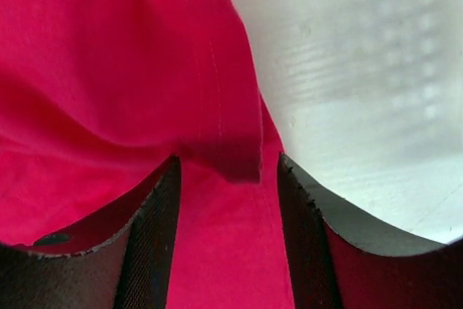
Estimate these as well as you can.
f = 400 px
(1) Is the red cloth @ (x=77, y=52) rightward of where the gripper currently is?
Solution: no
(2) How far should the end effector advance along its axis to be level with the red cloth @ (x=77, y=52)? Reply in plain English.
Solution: For the fingertips to be even with the red cloth @ (x=77, y=52), the arm must advance 3.1 cm.
